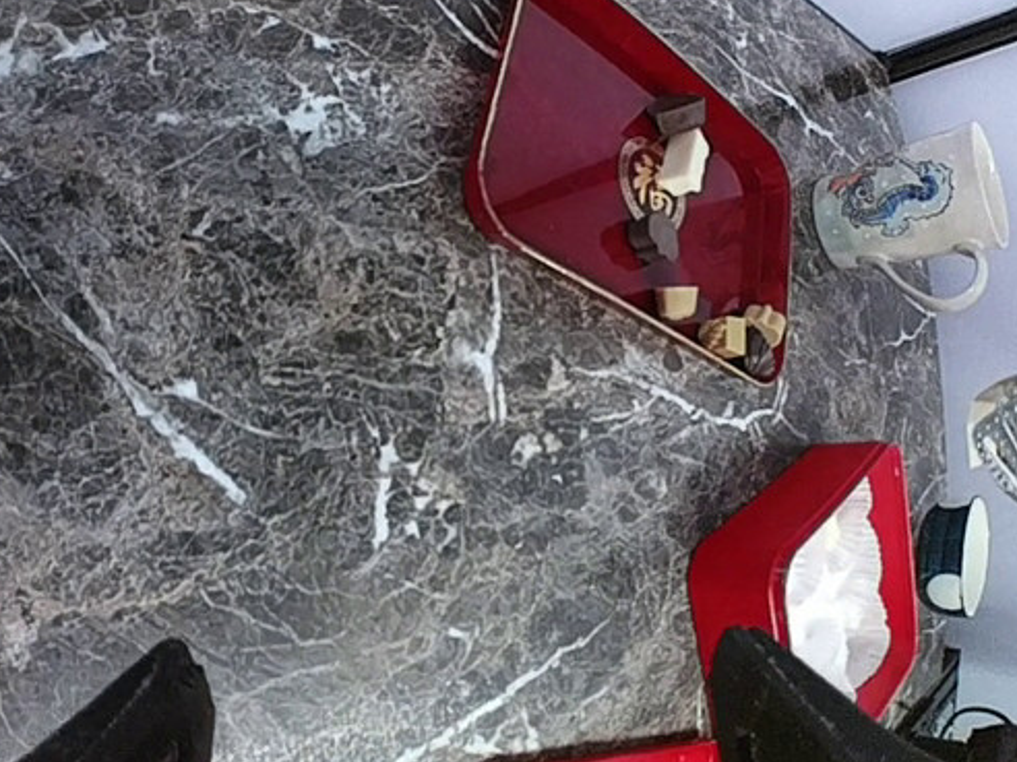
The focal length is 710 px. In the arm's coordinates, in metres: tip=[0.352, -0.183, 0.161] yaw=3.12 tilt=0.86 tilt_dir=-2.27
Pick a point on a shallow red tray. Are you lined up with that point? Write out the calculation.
Shallow red tray: pixel (569, 114)
Where the gripper would land, going straight down: (191, 553)
Gap right in the picture ≈ 0.172 m
Gap up in the picture ≈ 0.197 m
Picture right, in the arm's axes = (cos(yaw), sin(yaw)) = (cos(3.12), sin(3.12)) = (-1.000, 0.022)
Picture up, in the arm's axes = (-sin(yaw), cos(yaw)) = (-0.022, -1.000)
Move = gap right · picture right + gap up · picture up = 0.172 · (-1.000, 0.022) + 0.197 · (-0.022, -1.000) = (-0.176, -0.193) m
New position = tip + move = (0.352, -0.183) + (-0.176, -0.193) = (0.176, -0.376) m
Distance to move = √((-0.176)² + (-0.193)²) = 0.261 m
Lined up (within 0.02 m)? 0.261 ≥ 0.02, so no
